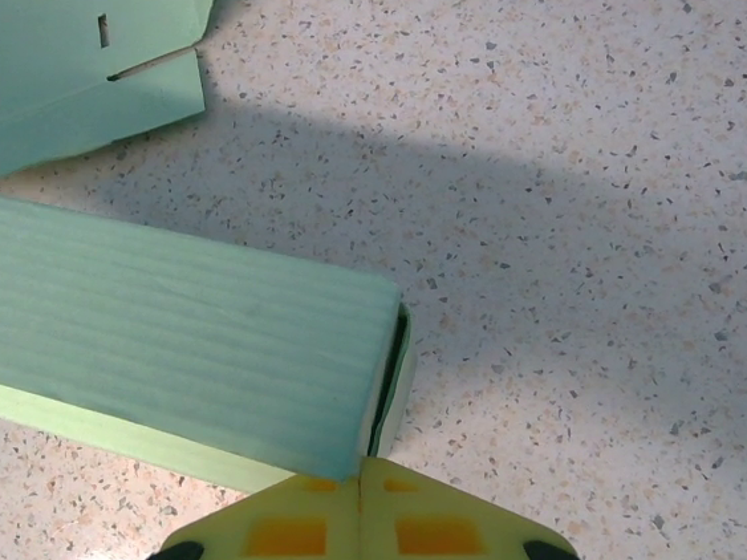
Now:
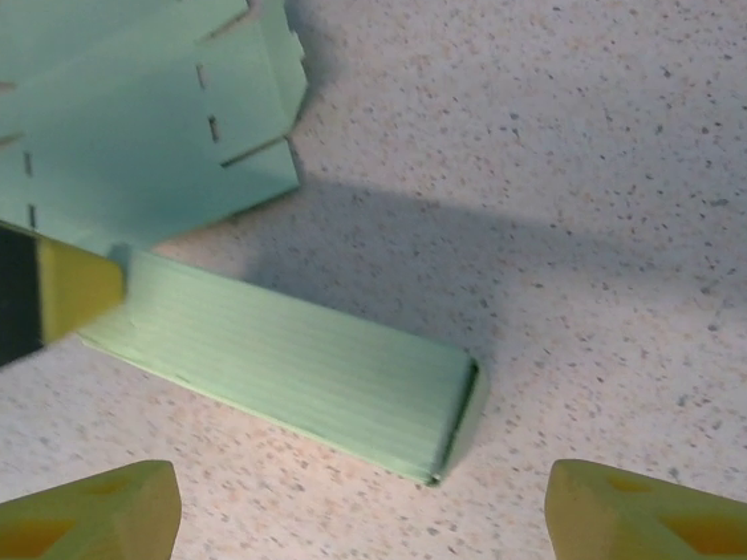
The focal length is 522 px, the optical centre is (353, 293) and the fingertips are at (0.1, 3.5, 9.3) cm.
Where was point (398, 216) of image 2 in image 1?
[331, 163]
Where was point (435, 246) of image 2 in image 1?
[376, 204]
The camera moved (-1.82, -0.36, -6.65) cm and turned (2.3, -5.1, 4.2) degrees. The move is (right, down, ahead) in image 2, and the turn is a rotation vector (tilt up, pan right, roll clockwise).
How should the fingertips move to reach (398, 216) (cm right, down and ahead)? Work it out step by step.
In image 1: (331, 163)
Lens distortion: small
Corrected for the turn = (331, 163) rotated by (-2.3, 5.1, -4.2) degrees = (369, 185)
Disparity in y = 185 − 216 = -31 px
Pixels from centre = 185 − 293 = -108 px
Depth = (focal length × move down − pixels from centre × move ahead) ÷ disparity = (522 × (-0.36) − (-108) × (-6.65)) ÷ (-31) = (-187.92 − 718.2) ÷ (-31) = -906.12 ÷ (-31) = 29.2 cm
Right of the camera = (x − centre x) × depth ÷ focal length = (398 − 353) × 29.2 ÷ 522 = 2.5 cm
Down from the camera = (y − centre y) × depth ÷ focal length = (216 − 293) × 29.2 ÷ 522 = -4.3 cm
From the fingertips = (right, down, depth) − fingertips = (2.5, -4.3, 29.2) − (0.1, 3.5, 9.3) = (2.4, -7.8, 19.9) cm
Between the fingers? no
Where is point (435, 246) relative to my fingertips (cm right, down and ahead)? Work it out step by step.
In image 1: (376, 204)
Lens distortion: small
Corrected for the turn = (376, 204) rotated by (-2.3, 5.1, -4.2) degrees = (417, 222)
Disparity in y = 222 − 246 = -24 px
Pixels from centre = 222 − 293 = -71 px
Depth = (focal length × move down − pixels from centre × move ahead) ÷ disparity = (522 × (-0.36) − (-71) × (-6.65)) ÷ (-24) = (-187.92 − 472.15) ÷ (-24) = -660.07 ÷ (-24) = 27.5 cm
Right of the camera = (x − centre x) × depth ÷ focal length = (435 − 353) × 27.5 ÷ 522 = 4.3 cm
Down from the camera = (y − centre y) × depth ÷ focal length = (246 − 293) × 27.5 ÷ 522 = -2.5 cm
From the fingertips = (right, down, depth) − fingertips = (4.3, -2.5, 27.5) − (0.1, 3.5, 9.3) = (4.2, -6.0, 18.2) cm
Between the fingers? no
